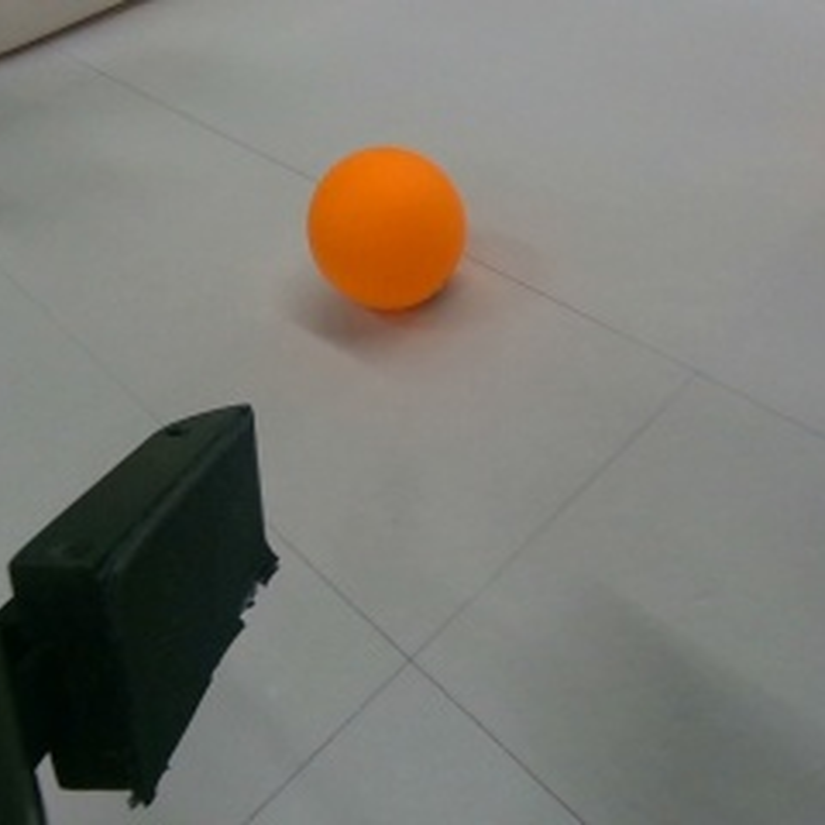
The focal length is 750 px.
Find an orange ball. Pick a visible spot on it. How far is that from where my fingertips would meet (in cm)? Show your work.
Where the fingertips would meet: at (545, 455), depth ≈ 11.2 cm
Orange ball: at (390, 218), depth ≈ 17.5 cm
Ahead = object depth − fingertip depth = 17.5 − 11.2 = 6.3 cm
Right of the fingertips ≈ -3.1 cm
Down from the fingertips ≈ -5.2 cm
Distance = √(ahead² + right² + down²) = √(6.3² + (-3.1)² + (-5.2)²) = 8.7 cm
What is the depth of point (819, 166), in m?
0.228
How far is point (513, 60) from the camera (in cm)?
29.7
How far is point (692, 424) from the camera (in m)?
0.167
